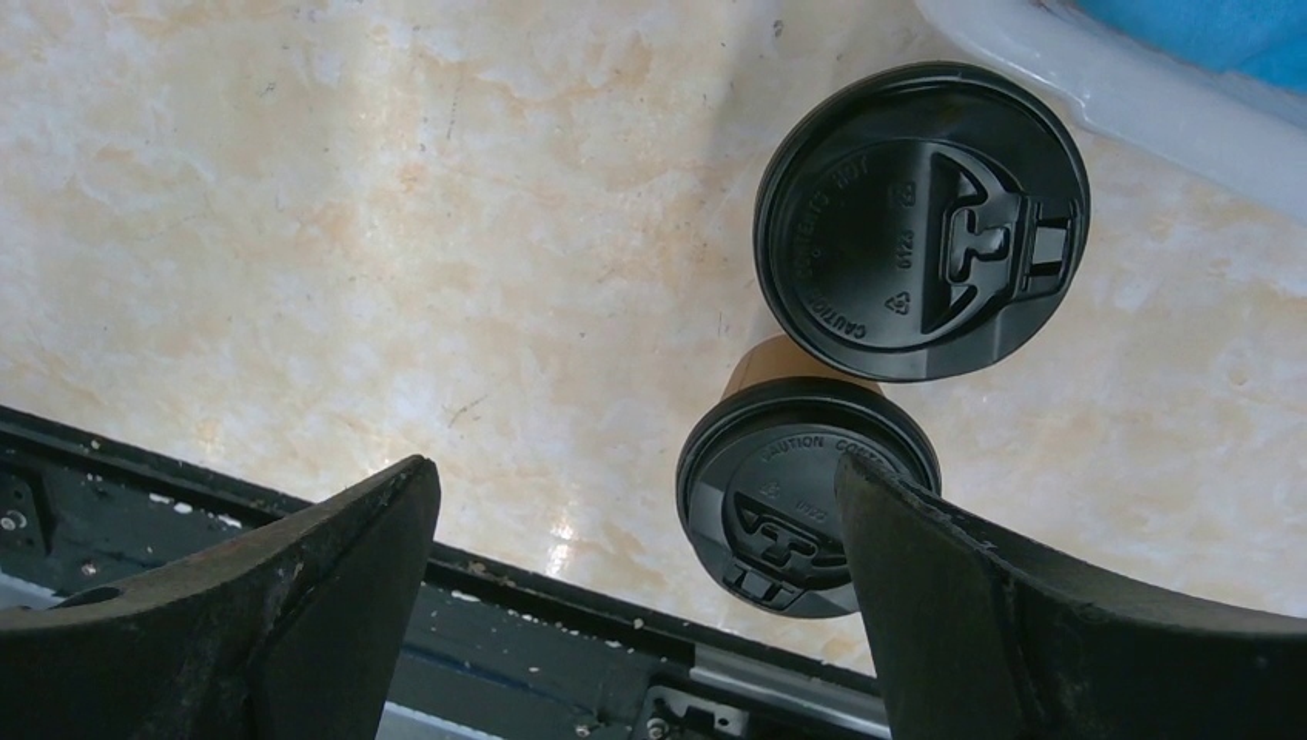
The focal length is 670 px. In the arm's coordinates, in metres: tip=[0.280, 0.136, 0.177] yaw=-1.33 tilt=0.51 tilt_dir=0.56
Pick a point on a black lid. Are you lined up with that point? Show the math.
Black lid: at (923, 215)
Going straight down, the gripper lands at: (704, 284)
Gap right in the picture ≈ 0.066 m
Gap up in the picture ≈ 0.049 m
Picture right, in the arm's axes = (cos(yaw), sin(yaw)) = (cos(-1.33), sin(-1.33)) = (0.238, -0.971)
Picture up, in the arm's axes = (-sin(yaw), cos(yaw)) = (0.971, 0.238)
Move = gap right × picture right + gap up × picture up = 0.066 × (0.238, -0.971) + 0.049 × (0.971, 0.238) = (0.063, -0.052) m
Target = tip + move = (0.280, 0.136) + (0.063, -0.052) = (0.343, 0.084) m
Length of the move = √(0.063² + (-0.052)²) = 0.082 m
Lined up (within 0.02 m)? 0.082 ≥ 0.02, so no
